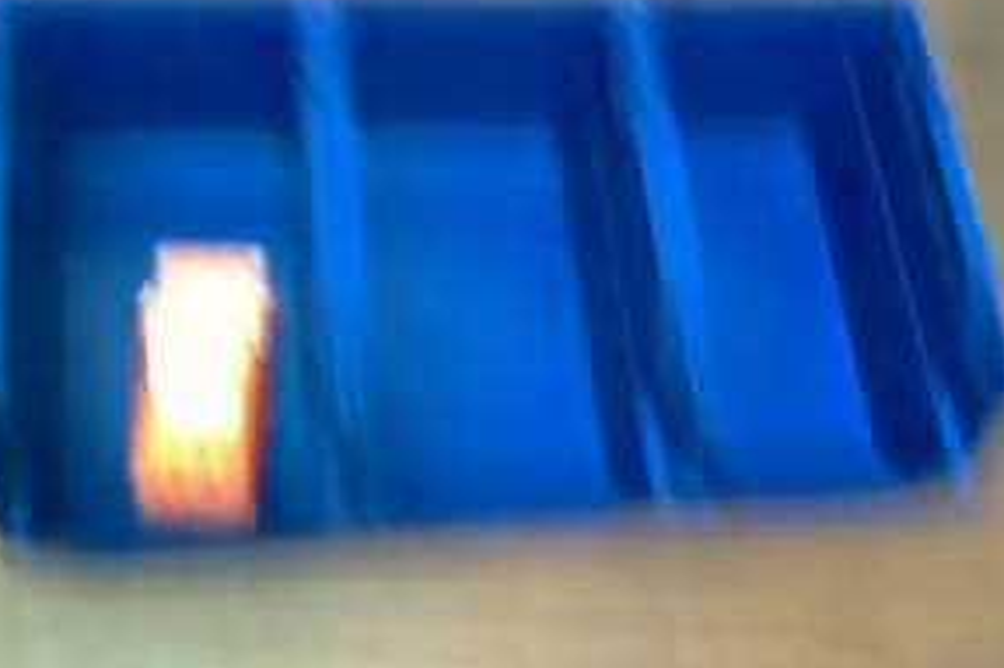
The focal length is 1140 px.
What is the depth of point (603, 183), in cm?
38.7
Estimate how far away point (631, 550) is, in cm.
39.7
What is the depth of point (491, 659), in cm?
37.6
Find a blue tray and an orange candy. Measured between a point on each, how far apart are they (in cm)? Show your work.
Blue tray: pixel (481, 498), depth ~ 38.5 cm
Orange candy: pixel (204, 424), depth ~ 34.0 cm
Offset in the image plane ~ 8.7 cm
Depth offset = 38.5 - 34.0 = 4.5 cm
Distance = sqrt(offset in the image plane**2 + depth offset**2) = sqrt(8.7**2 + 4.5**2) = 9.8 cm
